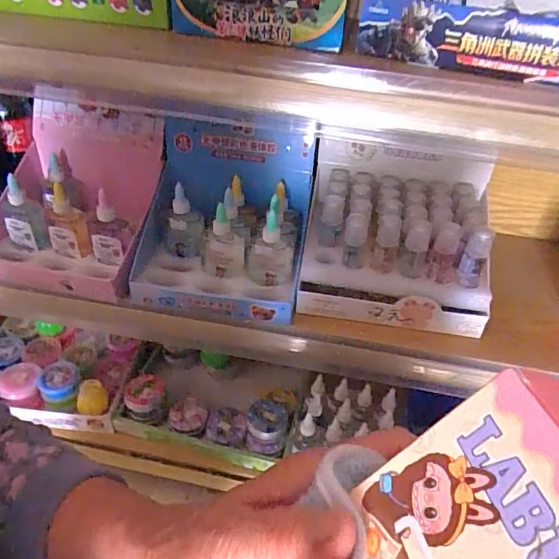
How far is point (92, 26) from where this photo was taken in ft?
1.63

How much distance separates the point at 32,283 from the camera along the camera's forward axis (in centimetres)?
58.6

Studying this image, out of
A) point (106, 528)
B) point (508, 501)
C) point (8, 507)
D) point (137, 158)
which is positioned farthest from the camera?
point (137, 158)

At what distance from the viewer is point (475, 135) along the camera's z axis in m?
0.38

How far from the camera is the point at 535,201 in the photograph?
70.2 centimetres

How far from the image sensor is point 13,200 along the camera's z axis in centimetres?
59.3

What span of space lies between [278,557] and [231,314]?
0.39m

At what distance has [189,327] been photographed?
0.58 m

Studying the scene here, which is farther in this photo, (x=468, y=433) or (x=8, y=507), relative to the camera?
(x=8, y=507)

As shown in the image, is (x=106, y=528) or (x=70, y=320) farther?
(x=70, y=320)

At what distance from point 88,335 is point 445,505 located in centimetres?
86.9

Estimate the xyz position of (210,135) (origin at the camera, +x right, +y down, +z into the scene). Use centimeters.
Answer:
(-8.4, -17.7, 58.2)

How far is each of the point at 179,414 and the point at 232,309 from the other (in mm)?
327

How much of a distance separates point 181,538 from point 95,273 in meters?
0.42

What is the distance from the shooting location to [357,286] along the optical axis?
55.5cm

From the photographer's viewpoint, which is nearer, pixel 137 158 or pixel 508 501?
pixel 508 501

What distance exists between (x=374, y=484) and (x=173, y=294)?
414mm

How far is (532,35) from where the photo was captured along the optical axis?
1.323ft

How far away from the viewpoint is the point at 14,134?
624 millimetres

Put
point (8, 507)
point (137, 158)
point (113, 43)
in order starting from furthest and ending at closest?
point (137, 158)
point (113, 43)
point (8, 507)

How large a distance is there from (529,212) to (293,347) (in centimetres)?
43.4

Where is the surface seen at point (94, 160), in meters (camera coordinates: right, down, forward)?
(-0.246, -0.159, 0.640)

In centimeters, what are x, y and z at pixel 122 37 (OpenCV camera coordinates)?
(-16.2, -25.1, 49.2)
